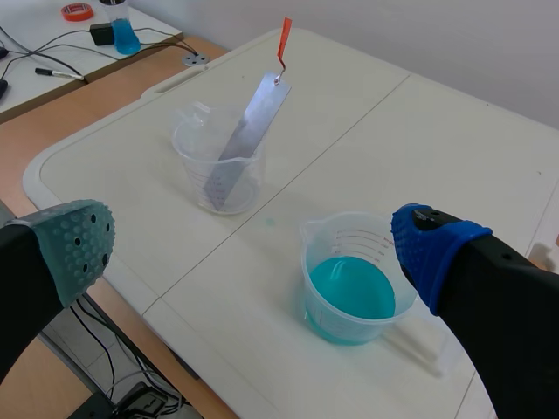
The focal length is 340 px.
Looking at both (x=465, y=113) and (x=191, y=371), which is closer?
(x=191, y=371)

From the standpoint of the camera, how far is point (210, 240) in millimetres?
363

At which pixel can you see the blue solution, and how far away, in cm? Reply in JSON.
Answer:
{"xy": [351, 289], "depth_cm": 31.6}

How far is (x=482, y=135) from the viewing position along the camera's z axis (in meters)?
0.49

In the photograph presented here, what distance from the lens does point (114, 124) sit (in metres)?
0.47

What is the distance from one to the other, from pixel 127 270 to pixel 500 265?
0.34 meters

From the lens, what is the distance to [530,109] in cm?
62.5

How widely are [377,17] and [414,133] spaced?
35.5 cm

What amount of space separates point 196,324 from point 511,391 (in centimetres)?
27.8

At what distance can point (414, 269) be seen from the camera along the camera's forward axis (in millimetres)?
102

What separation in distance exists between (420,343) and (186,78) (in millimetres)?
511

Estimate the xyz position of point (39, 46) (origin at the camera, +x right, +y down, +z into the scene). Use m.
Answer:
(-0.710, -0.468, 0.978)

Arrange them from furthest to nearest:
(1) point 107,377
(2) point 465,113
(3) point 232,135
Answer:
(1) point 107,377 → (2) point 465,113 → (3) point 232,135

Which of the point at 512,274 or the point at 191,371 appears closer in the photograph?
the point at 512,274

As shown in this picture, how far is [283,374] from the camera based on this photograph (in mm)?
285

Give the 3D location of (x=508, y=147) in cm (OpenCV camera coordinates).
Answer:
(31.4, -8.4, 47.3)

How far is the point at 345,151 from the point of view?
45.5 centimetres

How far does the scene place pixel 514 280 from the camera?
6.9 cm
